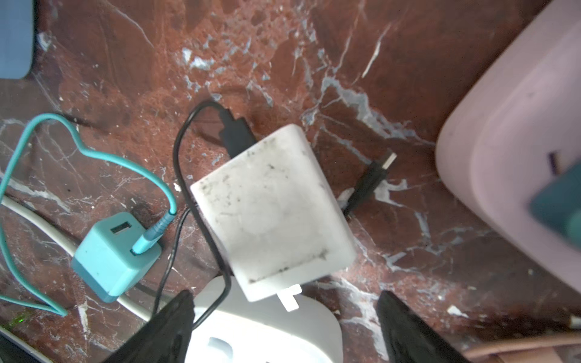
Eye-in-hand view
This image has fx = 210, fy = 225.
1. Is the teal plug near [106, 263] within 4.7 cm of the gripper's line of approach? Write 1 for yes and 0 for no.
0
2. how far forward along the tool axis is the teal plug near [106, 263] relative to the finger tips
36 mm
